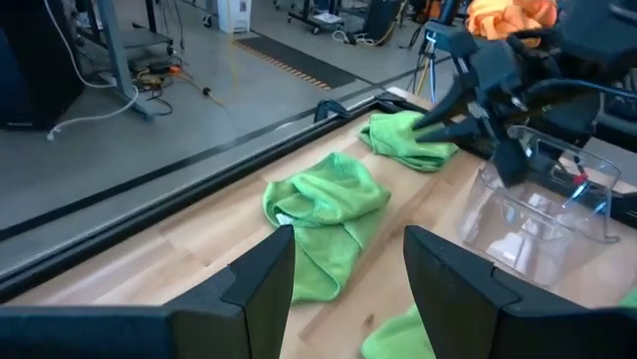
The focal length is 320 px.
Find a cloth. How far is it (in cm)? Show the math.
Pixel: (388, 134)
Opposite edges: (370, 121), (452, 155)
Size in the image = √((452 − 370)² + (155 − 121)²) = 89 px
True size ≈ 17.3 cm
Depth = focal length × true size ÷ size in the image = 320 × 17.3 ÷ 89 = 62.2 cm
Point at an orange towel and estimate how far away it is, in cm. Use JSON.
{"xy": [499, 16], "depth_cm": 89.2}
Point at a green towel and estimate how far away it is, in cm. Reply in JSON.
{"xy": [330, 199], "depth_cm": 44.4}
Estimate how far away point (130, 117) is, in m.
2.158
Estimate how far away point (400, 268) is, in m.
0.420
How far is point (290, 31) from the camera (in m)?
4.244
